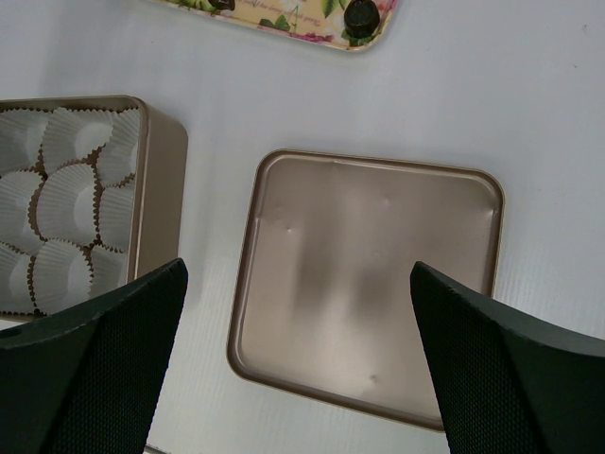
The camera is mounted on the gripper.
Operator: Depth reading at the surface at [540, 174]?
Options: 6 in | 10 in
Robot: 10 in
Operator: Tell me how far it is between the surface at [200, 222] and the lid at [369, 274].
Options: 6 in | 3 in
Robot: 6 in
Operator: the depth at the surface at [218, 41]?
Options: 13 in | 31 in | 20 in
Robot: 13 in
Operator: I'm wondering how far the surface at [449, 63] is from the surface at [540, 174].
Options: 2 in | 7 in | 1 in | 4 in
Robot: 4 in
